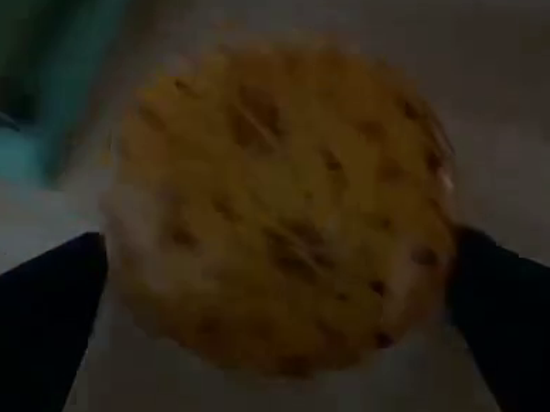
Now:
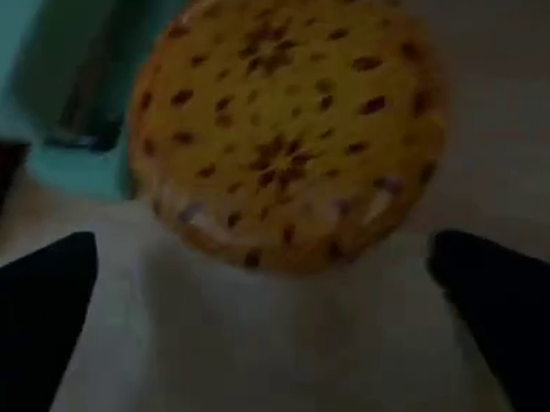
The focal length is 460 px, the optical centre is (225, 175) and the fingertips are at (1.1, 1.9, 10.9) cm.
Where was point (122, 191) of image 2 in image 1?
[42, 174]
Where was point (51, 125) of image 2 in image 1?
out of view
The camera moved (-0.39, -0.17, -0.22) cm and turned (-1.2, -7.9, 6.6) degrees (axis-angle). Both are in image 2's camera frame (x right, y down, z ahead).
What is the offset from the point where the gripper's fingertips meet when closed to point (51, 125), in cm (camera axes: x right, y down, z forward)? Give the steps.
Match in image 1: out of view, so can't triangulate
Depth ≈ 10.2 cm
Right of the camera = (x - centre x) * depth / focal length = (51 - 225) * 10.2 / 460 = -3.9 cm
Down from the camera = (y - centre y) * depth / focal length = (125 - 175) * 10.2 / 460 = -1.1 cm
From the fingertips = (right, down, depth) - fingertips = (-3.9, -1.1, 10.2) - (1.1, 1.9, 10.9) = (-5.0, -3.0, -0.7) cm
Between the fingers? no
